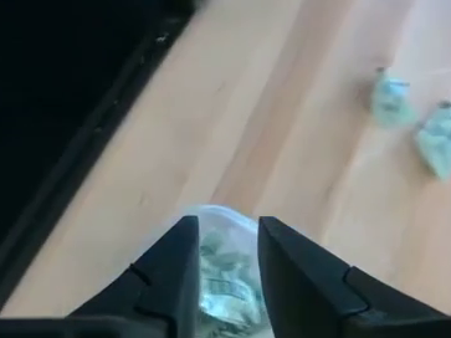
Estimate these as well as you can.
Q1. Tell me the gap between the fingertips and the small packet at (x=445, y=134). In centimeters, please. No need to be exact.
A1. ~22 cm

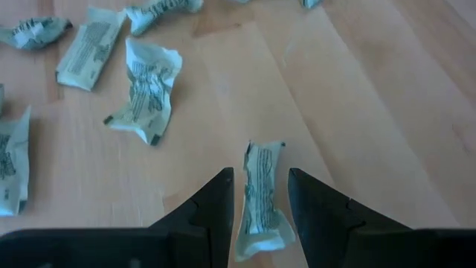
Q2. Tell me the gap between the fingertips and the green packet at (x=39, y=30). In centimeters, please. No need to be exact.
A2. ~17 cm

